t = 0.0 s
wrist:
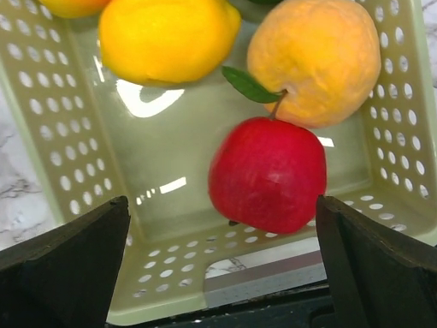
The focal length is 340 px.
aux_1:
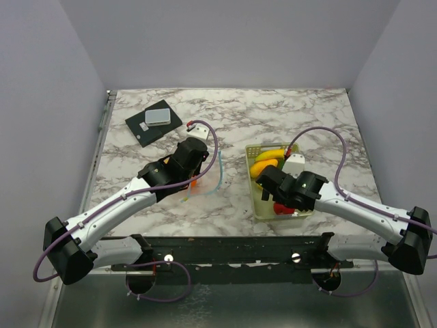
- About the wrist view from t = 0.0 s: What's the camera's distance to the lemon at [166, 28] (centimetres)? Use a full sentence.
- The image puts the lemon at [166, 28] at a depth of 18.1 cm.
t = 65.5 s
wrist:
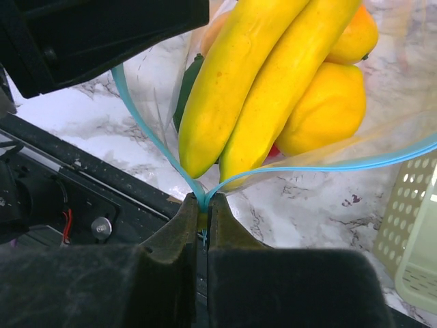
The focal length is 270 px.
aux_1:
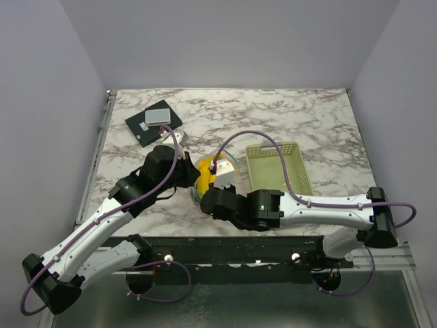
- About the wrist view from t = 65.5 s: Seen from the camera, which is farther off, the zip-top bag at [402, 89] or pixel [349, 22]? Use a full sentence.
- Between the zip-top bag at [402, 89] and pixel [349, 22], the more distant from the lens is the zip-top bag at [402, 89].
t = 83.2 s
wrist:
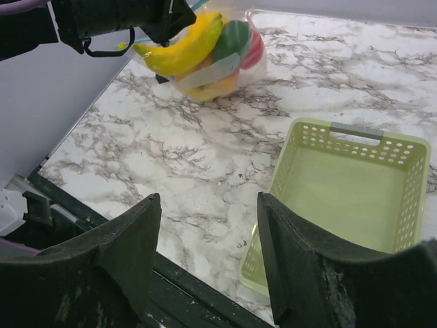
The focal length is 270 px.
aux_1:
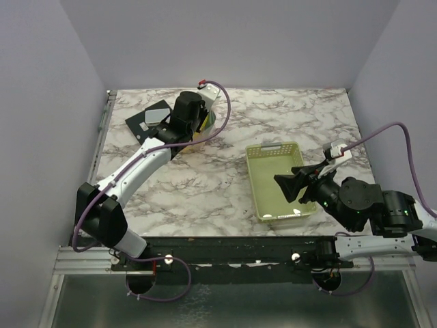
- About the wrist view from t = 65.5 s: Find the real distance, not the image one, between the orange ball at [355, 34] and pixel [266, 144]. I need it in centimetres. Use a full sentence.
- A straight line from the orange ball at [355, 34] to pixel [266, 144] would be 9.9 cm long.
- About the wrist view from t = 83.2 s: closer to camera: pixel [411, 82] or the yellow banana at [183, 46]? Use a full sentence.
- Out of pixel [411, 82] and the yellow banana at [183, 46], closest to the camera is the yellow banana at [183, 46].
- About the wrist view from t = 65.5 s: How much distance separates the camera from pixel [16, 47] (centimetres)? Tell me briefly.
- Pixel [16, 47] appears at a camera distance of 8.0 cm.
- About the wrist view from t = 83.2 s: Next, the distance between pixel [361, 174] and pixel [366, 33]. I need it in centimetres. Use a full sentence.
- Measured point to point, pixel [361, 174] and pixel [366, 33] are 37.9 cm apart.
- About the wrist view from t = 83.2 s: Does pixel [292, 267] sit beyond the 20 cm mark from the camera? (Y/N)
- N
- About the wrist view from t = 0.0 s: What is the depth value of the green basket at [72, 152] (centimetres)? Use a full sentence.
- The distance between the lens and the green basket at [72, 152] is 20.9 cm.
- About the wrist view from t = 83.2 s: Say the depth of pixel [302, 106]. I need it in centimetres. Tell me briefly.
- In camera coordinates, pixel [302, 106] has a depth of 58.6 cm.
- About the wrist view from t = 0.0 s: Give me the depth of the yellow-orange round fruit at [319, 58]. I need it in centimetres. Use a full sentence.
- As far as I can tell, the yellow-orange round fruit at [319, 58] is 16.3 cm from the camera.
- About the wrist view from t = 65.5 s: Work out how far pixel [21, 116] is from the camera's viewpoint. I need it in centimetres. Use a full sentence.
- Seen from the camera, pixel [21, 116] lies at a depth of 39.2 cm.
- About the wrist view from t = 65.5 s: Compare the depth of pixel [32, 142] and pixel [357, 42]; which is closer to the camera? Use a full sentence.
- When pixel [32, 142] and pixel [357, 42] are compared by distance to the camera, the closer is pixel [357, 42].
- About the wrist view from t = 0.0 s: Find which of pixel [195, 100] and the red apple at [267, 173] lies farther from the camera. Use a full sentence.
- Comparing pixel [195, 100] with the red apple at [267, 173], the object at greater depth is pixel [195, 100].
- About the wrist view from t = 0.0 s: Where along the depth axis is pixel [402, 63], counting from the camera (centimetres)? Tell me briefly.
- Measured from the camera, pixel [402, 63] is 17.6 cm away.
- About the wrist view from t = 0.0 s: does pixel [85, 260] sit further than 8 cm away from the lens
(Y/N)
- Y
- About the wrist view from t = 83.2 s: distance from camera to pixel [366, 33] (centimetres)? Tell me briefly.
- Measured from the camera, pixel [366, 33] is 63.6 cm away.
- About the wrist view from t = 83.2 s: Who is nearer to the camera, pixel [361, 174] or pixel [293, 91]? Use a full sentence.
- Measured from the camera, the closer of pixel [361, 174] and pixel [293, 91] is pixel [361, 174].
